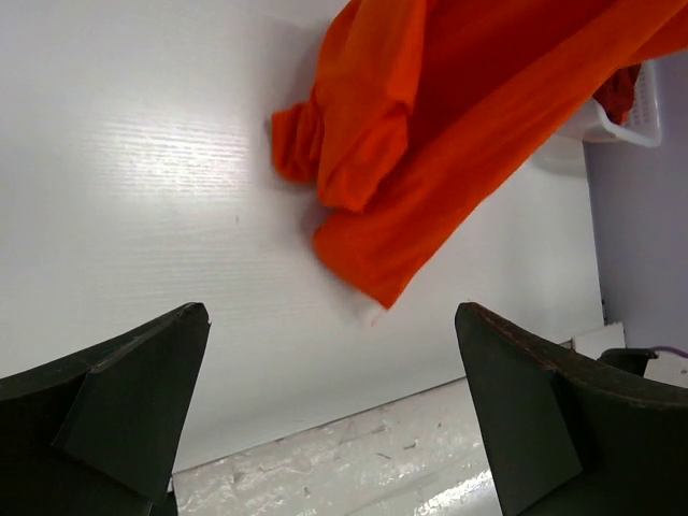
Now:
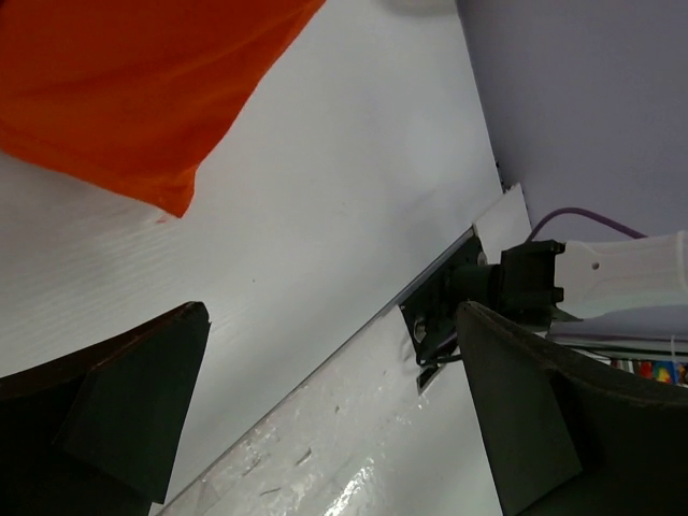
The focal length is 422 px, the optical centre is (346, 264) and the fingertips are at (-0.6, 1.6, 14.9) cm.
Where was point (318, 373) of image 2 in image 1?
[432, 392]
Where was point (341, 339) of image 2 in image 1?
[453, 375]
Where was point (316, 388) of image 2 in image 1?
[429, 402]
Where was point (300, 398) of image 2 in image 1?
[417, 402]
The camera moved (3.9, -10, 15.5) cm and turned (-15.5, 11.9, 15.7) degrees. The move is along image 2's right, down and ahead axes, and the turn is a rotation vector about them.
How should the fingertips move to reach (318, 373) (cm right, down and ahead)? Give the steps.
Same point in image 1: (432, 392)
Lens distortion: small
Without the rotation = (432, 392) rotated by (15.5, -11.9, -15.7) degrees = (356, 259)
Disparity in y = 259 - 373 = -114 px
Pixels from centre = 259 - 264 = -5 px
Depth = (focal length * move down - pixels from centre * move ahead) / disparity = (422 * (-10) - (-5) * 15.5) / (-114) = (-4220 - (-77.5)) / (-114) = -4142.5 / (-114) = 36.3 cm
Right of the camera = (x - centre x) * depth / focal length = (318 - 346) * 36.3 / 422 = -2.4 cm
Down from the camera = (y - centre y) * depth / focal length = (373 - 264) * 36.3 / 422 = 9.4 cm
Offset = (right, down, depth) - fingertips = (-2.4, 9.4, 36.3) - (-0.6, 1.6, 14.9) = (-1.8, 7.8, 21.4) cm
Between the fingers? no
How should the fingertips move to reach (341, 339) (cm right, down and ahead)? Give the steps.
Same point in image 1: (453, 375)
Lens distortion: small
Without the rotation = (453, 375) rotated by (15.5, -11.9, -15.7) degrees = (371, 238)
Disparity in y = 238 - 339 = -101 px
Pixels from centre = 238 - 264 = -26 px
Depth = (focal length * move down - pixels from centre * move ahead) / disparity = (422 * (-10) - (-26) * 15.5) / (-101) = (-4220 - (-403)) / (-101) = -3817 / (-101) = 37.8 cm
Right of the camera = (x - centre x) * depth / focal length = (341 - 346) * 37.8 / 422 = -0.4 cm
Down from the camera = (y - centre y) * depth / focal length = (339 - 264) * 37.8 / 422 = 6.7 cm
Offset = (right, down, depth) - fingertips = (-0.4, 6.7, 37.8) - (-0.6, 1.6, 14.9) = (0.2, 5.1, 22.9) cm
Between the fingers? no
